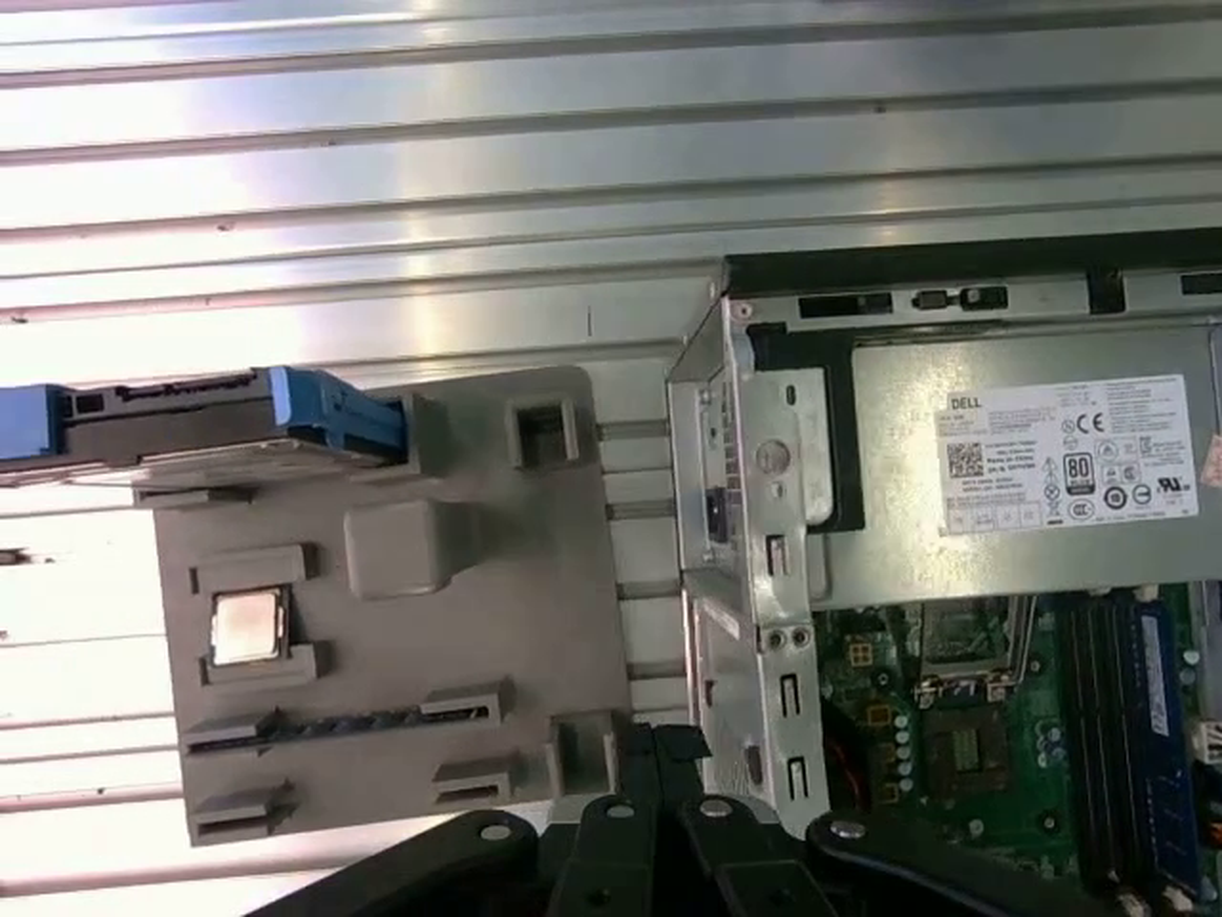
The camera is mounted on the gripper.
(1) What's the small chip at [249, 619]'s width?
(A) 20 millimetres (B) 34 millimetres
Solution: (B) 34 millimetres
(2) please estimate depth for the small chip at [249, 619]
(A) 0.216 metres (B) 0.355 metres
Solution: (B) 0.355 metres
